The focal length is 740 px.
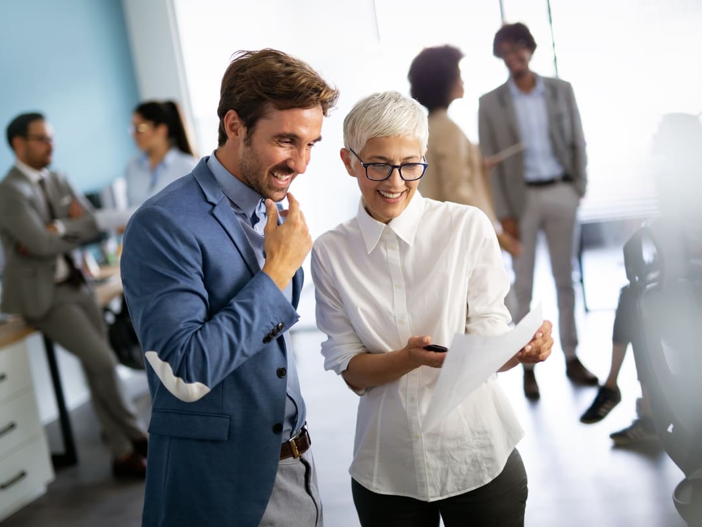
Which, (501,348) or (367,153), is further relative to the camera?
(367,153)

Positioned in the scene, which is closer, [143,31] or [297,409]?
[297,409]

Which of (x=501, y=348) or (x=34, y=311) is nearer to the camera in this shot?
(x=501, y=348)

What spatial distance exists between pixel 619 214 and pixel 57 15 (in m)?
3.90

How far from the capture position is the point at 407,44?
4.90 m

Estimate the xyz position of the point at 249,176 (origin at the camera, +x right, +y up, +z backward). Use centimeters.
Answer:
(-19, 17, -142)

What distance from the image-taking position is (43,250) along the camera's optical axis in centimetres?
363

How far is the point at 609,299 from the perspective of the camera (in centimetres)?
478

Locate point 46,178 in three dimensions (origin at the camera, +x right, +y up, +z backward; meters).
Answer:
(-1.59, 0.45, -3.90)

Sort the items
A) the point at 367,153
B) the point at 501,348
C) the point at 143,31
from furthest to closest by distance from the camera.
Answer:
the point at 143,31 → the point at 367,153 → the point at 501,348

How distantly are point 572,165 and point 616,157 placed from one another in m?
0.60

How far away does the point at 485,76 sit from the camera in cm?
477

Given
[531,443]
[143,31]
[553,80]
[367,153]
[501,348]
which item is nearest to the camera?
[501,348]

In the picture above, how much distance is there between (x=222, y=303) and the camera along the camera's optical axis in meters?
1.35

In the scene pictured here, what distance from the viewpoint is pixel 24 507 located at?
3.60 metres

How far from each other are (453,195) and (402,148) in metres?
2.05

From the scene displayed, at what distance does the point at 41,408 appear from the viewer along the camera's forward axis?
184 inches

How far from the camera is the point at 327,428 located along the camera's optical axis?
13.1 feet

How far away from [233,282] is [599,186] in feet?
12.2

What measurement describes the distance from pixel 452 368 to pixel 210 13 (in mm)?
4897

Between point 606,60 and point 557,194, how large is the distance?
0.98 meters

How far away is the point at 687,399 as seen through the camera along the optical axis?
2.10m

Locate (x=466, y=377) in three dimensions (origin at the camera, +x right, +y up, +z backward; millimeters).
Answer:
(195, -191, -1249)
